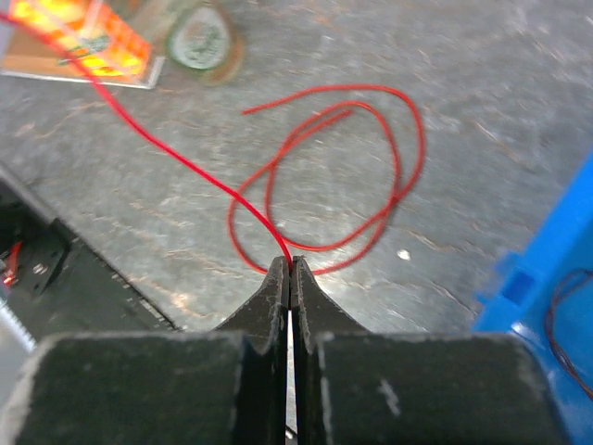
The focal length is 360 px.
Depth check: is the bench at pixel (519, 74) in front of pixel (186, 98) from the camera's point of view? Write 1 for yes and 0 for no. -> 1
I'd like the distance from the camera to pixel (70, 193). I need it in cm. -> around 40.6 cm
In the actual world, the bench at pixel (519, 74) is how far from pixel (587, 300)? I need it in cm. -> around 15.1 cm
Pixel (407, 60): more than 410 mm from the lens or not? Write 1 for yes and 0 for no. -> 0
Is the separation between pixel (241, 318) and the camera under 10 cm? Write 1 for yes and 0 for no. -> 1
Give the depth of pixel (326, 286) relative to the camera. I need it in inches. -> around 10.6 in
